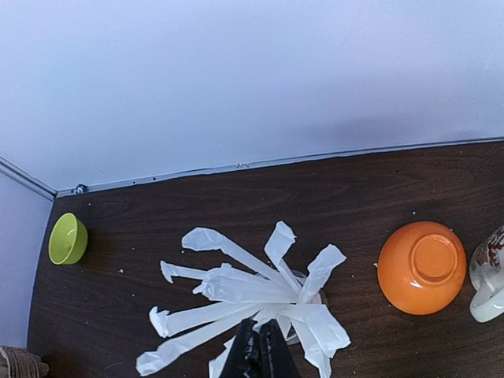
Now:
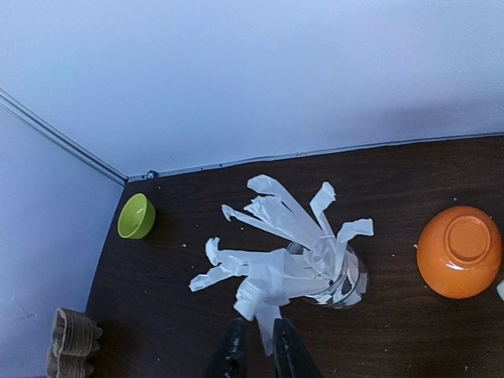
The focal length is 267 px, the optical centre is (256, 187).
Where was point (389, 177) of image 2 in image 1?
[342, 191]
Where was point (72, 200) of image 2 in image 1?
[0, 221]
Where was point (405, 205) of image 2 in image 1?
[362, 222]
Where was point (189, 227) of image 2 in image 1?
[125, 251]
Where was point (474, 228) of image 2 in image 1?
[441, 247]
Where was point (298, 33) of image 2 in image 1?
[248, 34]
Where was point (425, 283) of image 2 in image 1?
[389, 302]
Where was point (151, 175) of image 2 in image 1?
[80, 189]
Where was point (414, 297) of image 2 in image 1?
[378, 317]
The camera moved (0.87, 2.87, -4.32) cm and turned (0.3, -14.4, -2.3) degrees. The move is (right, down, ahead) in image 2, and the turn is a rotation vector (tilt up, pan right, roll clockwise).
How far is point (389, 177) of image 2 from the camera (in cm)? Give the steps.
In image 1: (342, 191)
Lens distortion: too large to triangulate
Depth by eye ~ 35.9 cm
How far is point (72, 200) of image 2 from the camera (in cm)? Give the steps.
In image 1: (0, 221)
Lens distortion: too large to triangulate
Depth by eye ~ 67.4 cm
